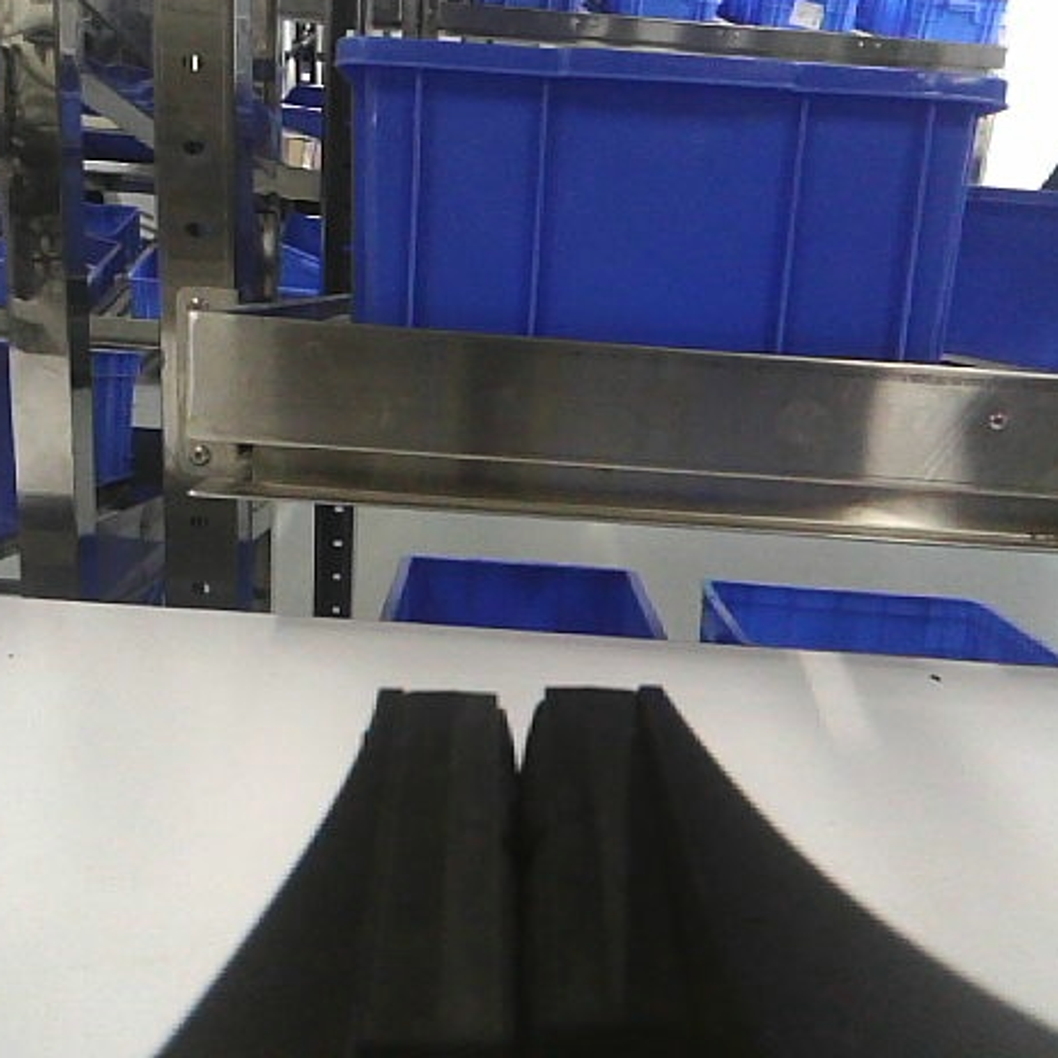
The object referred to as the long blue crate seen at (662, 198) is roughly 12.9 inches long.
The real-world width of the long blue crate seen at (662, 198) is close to 5.9 inches.
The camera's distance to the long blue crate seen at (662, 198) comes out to 24.2 inches.
